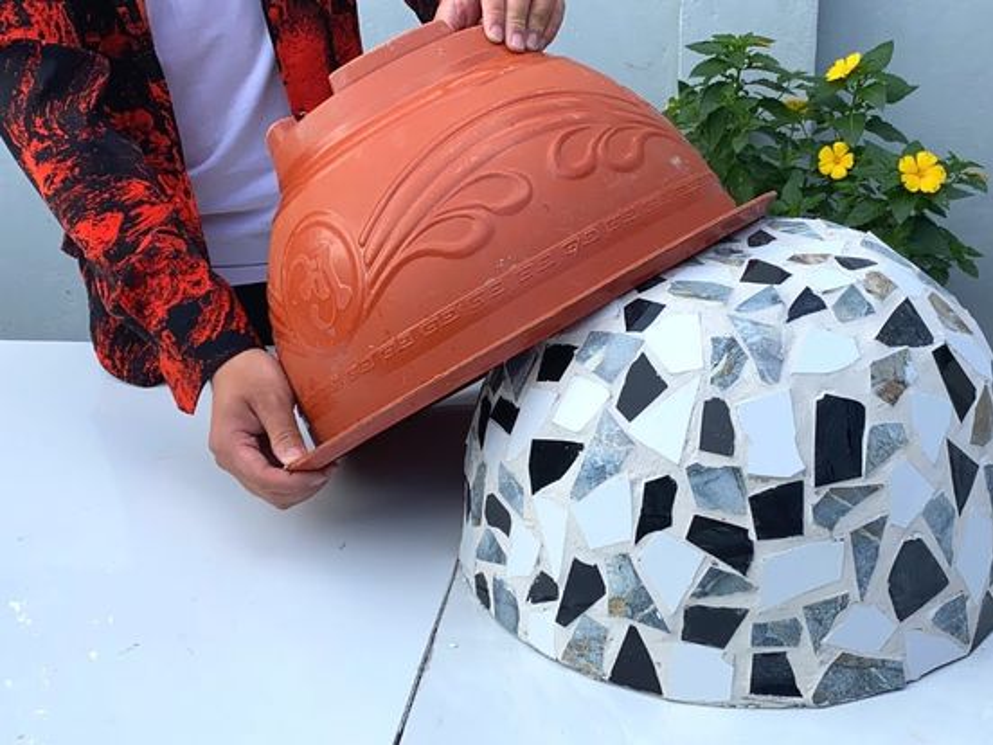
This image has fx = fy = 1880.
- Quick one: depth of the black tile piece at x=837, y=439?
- roughly 122.4 centimeters
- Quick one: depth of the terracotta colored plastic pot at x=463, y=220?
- roughly 125.1 centimeters
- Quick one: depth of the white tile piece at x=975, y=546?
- roughly 129.0 centimeters
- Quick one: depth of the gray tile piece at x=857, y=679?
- roughly 126.1 centimeters
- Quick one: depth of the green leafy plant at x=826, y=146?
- roughly 220.1 centimeters
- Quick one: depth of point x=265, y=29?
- roughly 165.1 centimeters
